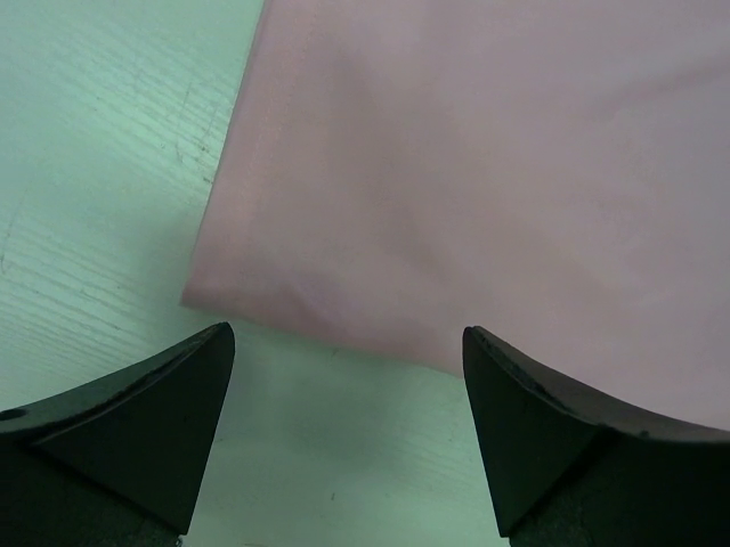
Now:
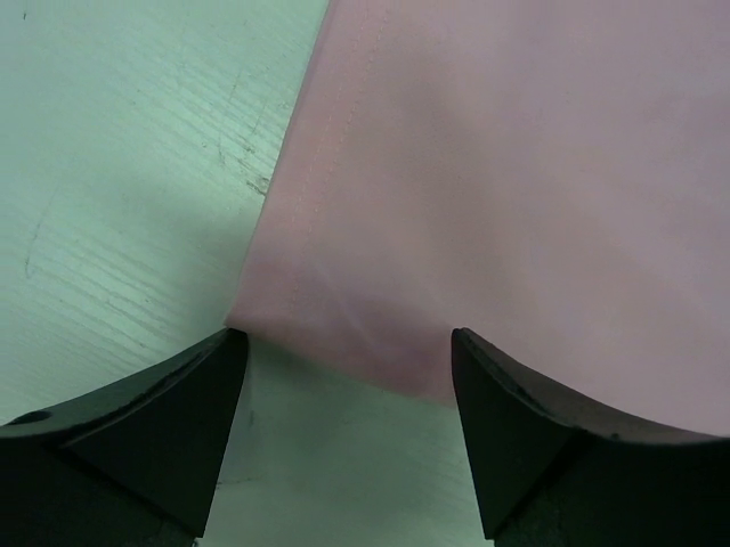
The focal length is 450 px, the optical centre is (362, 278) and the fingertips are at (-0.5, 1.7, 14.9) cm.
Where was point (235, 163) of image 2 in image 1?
[192, 161]
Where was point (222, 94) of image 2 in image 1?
[177, 99]
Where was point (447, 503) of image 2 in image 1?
[415, 455]
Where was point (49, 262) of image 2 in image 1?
[23, 257]
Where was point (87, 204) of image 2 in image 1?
[56, 203]
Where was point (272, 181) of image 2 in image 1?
[218, 170]
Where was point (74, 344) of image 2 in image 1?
[54, 332]
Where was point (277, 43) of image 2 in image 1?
[224, 54]
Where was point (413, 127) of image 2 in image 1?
[342, 118]
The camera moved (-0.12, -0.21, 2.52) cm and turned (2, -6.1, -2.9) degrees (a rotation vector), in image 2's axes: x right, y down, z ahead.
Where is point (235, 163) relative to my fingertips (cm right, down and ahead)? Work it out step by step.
Same point in image 1: (192, 161)
Lens distortion: small
Corrected for the turn = (192, 161) rotated by (-2, 6.1, 2.9) degrees = (251, 174)
Disparity in x = 251 - 235 = 16 px
Pixels from centre = 251 - 362 = -111 px
Depth = (focal length * move right - pixels from centre * move ahead) / disparity = (450 * (-0.12) - (-111) * 2.52) / 16 = (-54 - (-279.72)) / 16 = 225.72 / 16 = 14.1 cm
Right of the camera = (x - centre x) * depth / focal length = (235 - 362) * 14.1 / 450 = -4.0 cm
Down from the camera = (y - centre y) * depth / focal length = (163 - 278) * 14.1 / 450 = -3.6 cm
Offset = (right, down, depth) - fingertips = (-4.0, -3.6, 14.1) - (-0.5, 1.7, 14.9) = (-3.5, -5.3, -0.8) cm
Between the fingers? no
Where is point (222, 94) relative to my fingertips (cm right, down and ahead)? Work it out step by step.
Same point in image 1: (177, 99)
Lens distortion: small
Corrected for the turn = (177, 99) rotated by (-2, 6.1, 2.9) degrees = (241, 115)
Disparity in y = 115 - 94 = 21 px
Pixels from centre = 115 - 278 = -163 px
Depth = (focal length * move down - pixels from centre * move ahead) / disparity = (450 * (-0.21) - (-163) * 2.52) / 21 = (-94.5 - (-410.76)) / 21 = 316.26 / 21 = 15.1 cm
Right of the camera = (x - centre x) * depth / focal length = (222 - 362) * 15.1 / 450 = -4.7 cm
Down from the camera = (y - centre y) * depth / focal length = (94 - 278) * 15.1 / 450 = -6.2 cm
Offset = (right, down, depth) - fingertips = (-4.7, -6.2, 15.1) - (-0.5, 1.7, 14.9) = (-4.2, -7.9, 0.2) cm
Between the fingers? no
